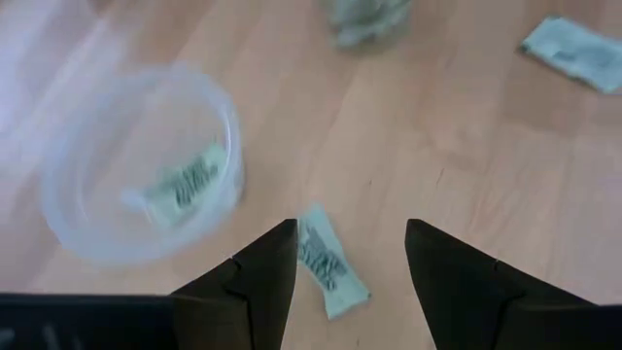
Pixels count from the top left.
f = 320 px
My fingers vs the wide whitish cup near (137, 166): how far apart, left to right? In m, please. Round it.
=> Maybe 0.13 meters to the left.
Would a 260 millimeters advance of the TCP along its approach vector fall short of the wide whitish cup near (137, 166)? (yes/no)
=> no
